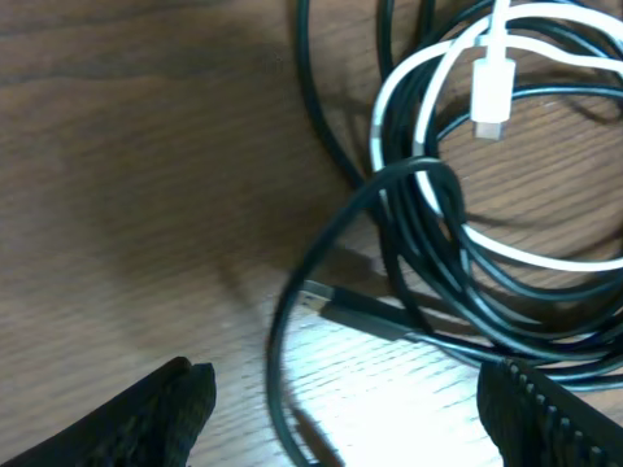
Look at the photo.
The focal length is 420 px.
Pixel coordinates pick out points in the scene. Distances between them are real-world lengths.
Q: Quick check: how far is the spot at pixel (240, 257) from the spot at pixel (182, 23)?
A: 8.1 centimetres
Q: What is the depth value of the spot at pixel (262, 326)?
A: 15.2 centimetres
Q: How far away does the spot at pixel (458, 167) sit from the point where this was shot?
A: 15.4 centimetres
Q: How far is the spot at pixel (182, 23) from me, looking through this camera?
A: 14.5 centimetres
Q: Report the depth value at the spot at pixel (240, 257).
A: 15.0 centimetres
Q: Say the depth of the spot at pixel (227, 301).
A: 15.0 centimetres
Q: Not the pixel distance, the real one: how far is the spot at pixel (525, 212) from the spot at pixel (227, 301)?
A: 11.6 centimetres
